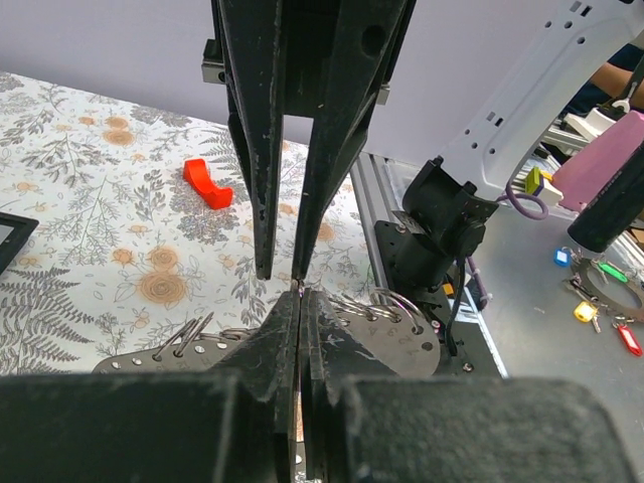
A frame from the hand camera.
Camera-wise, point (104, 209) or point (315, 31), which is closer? point (315, 31)
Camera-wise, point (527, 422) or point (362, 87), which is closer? point (527, 422)
